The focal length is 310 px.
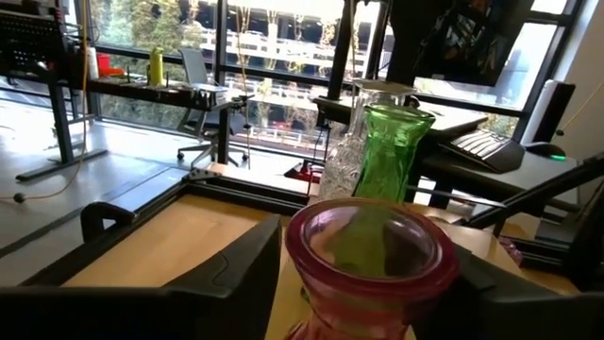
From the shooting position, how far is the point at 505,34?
3.215ft

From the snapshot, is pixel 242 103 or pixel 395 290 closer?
pixel 395 290

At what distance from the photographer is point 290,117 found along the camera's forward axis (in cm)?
326.7

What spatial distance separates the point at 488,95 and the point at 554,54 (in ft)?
1.89

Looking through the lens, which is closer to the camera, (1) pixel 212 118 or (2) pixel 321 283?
(2) pixel 321 283

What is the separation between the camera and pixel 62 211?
75.62 inches

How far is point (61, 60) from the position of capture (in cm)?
175.8

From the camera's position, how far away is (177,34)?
3171mm

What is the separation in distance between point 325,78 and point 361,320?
10.454 ft

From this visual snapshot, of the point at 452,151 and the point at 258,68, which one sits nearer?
the point at 452,151

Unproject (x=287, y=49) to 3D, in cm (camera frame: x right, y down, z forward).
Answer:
(-17.5, -124.0, 306.4)

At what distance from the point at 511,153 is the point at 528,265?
0.55 meters

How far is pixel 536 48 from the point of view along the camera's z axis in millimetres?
2724

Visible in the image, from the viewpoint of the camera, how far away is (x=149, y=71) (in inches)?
80.97

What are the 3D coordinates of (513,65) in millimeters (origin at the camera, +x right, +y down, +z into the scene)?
(1966, -1010, 2843)

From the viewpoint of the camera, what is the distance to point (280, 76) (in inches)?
124.30

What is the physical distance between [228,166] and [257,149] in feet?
8.62
